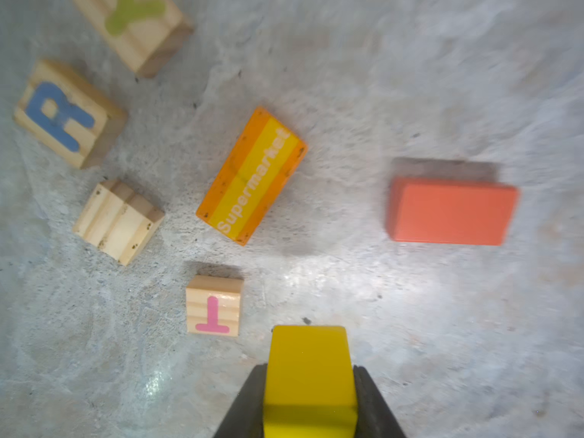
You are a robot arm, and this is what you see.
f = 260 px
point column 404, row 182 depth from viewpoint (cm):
12.5
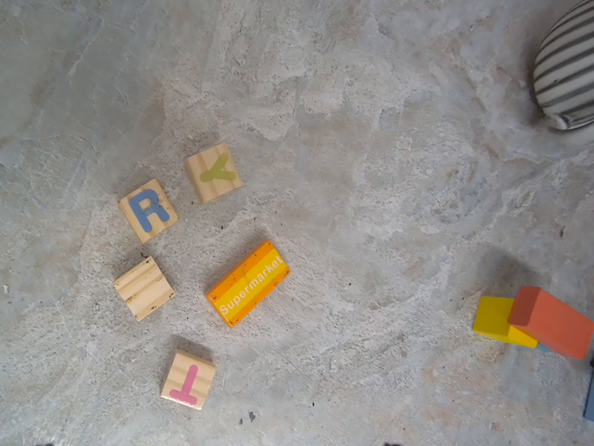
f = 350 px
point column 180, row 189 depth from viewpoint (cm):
23.7
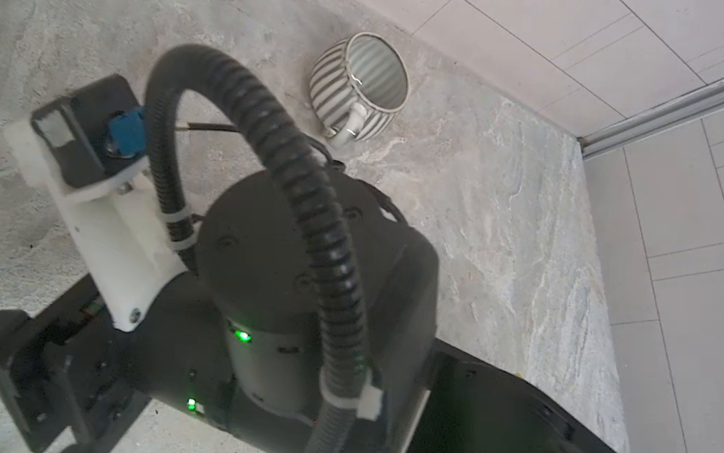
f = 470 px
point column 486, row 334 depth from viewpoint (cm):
60.9
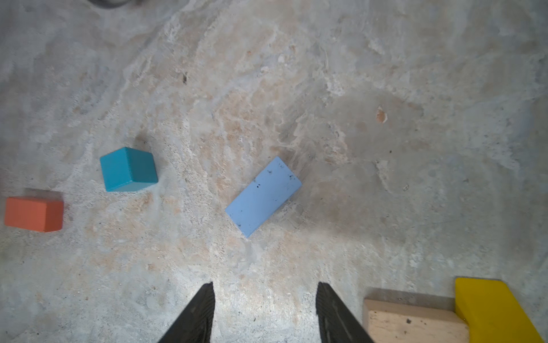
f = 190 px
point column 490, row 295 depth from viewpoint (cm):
12.6
